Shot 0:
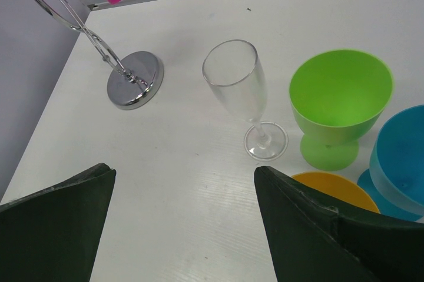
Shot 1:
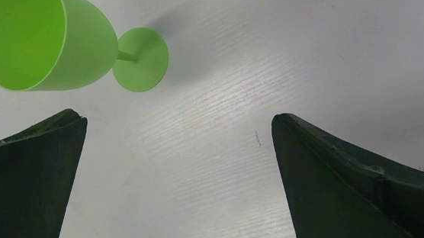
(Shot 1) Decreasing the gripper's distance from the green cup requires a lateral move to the left.
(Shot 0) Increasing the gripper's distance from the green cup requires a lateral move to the left.
